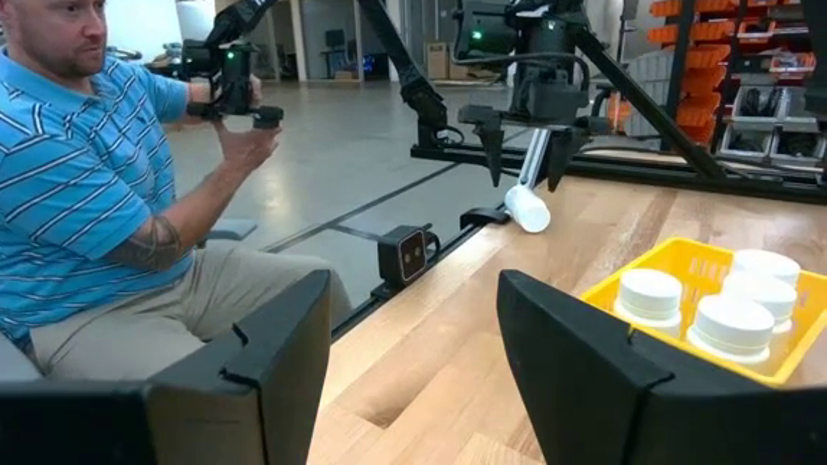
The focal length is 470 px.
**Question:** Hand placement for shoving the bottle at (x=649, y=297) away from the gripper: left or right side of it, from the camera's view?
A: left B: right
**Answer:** A

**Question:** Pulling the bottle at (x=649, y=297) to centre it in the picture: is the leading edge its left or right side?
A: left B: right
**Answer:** A

